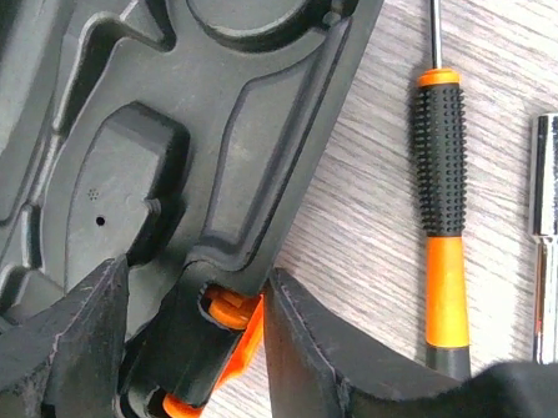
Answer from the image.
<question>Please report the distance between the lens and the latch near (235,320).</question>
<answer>About 5.0 inches</answer>
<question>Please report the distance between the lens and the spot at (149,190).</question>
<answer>About 5.4 inches</answer>
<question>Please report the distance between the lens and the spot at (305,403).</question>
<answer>About 3.1 inches</answer>
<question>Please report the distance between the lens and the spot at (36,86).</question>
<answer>About 6.0 inches</answer>
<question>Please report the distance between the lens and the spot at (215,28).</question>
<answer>About 5.0 inches</answer>
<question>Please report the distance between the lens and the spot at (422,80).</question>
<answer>About 6.1 inches</answer>
